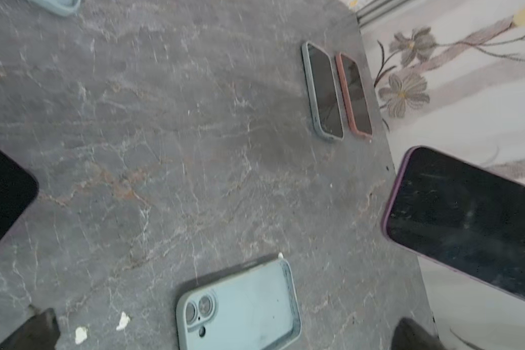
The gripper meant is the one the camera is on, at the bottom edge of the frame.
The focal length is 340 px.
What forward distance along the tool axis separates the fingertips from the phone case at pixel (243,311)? 6 inches
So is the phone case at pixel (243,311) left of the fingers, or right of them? right
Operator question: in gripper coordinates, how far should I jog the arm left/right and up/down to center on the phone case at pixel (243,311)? right: 1 inch / down: 7 inches
